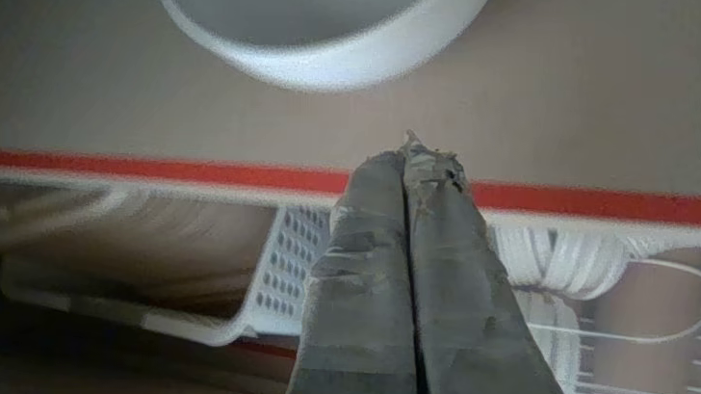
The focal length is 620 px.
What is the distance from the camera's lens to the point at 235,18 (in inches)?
7.91

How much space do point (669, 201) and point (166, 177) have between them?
0.589 ft

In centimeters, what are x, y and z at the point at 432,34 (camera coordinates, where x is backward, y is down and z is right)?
(-17.4, -4.5, 2.3)

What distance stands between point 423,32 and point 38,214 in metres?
0.312

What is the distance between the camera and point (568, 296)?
402mm

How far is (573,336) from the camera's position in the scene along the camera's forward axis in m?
0.386

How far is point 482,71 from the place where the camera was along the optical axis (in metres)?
0.222

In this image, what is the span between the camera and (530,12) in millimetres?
223

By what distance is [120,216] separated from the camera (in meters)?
0.398

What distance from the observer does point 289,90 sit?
0.805 ft

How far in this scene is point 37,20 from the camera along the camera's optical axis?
11.66 inches

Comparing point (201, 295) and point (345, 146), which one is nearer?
point (345, 146)

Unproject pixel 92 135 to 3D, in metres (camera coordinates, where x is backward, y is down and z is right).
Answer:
(-0.265, -0.026, -0.110)

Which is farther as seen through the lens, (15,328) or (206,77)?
(15,328)

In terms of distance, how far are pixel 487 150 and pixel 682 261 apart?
262 mm

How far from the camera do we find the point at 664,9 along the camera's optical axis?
207 mm

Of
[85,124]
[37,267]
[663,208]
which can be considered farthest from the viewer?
[37,267]

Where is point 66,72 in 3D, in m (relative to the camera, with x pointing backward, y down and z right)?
(-0.280, -0.056, -0.129)

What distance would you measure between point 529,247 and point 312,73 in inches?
10.37

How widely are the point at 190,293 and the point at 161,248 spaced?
0.309 feet

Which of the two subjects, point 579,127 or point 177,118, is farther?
point 177,118

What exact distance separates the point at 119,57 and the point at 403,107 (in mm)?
133

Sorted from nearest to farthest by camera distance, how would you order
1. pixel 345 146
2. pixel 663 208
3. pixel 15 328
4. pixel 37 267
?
pixel 663 208, pixel 345 146, pixel 37 267, pixel 15 328
